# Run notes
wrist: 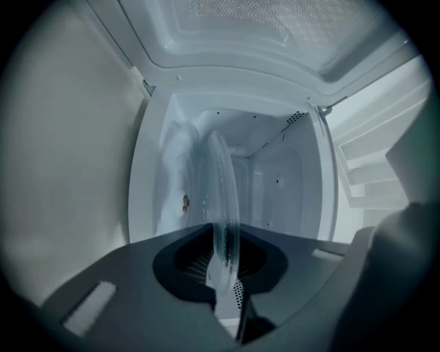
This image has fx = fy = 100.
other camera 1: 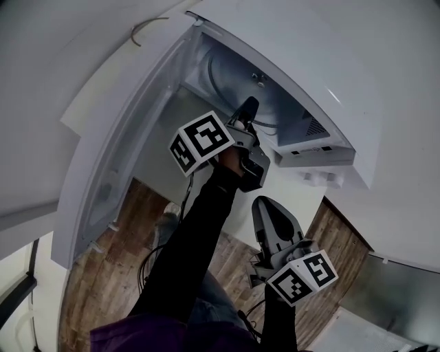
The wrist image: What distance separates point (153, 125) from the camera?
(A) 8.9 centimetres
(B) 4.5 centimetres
(A) 8.9 centimetres
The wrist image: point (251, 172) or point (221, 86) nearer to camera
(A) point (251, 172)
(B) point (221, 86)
(B) point (221, 86)
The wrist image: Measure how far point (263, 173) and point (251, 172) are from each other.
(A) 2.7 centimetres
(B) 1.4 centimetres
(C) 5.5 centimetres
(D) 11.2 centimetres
(C) 5.5 centimetres
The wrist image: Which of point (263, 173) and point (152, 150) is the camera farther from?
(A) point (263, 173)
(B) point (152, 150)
(A) point (263, 173)
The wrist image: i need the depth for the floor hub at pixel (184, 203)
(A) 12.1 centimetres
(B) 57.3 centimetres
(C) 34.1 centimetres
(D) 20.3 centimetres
(D) 20.3 centimetres
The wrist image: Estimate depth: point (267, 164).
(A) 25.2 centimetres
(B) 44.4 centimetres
(A) 25.2 centimetres
